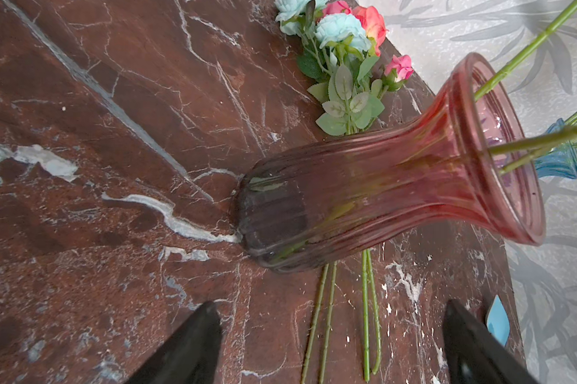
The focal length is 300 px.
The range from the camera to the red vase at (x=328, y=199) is 7.8 in.
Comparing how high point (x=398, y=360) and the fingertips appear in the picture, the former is lower.
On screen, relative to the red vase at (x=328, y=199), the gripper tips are lower.
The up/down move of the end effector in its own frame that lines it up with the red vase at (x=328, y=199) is 1.1 in down.
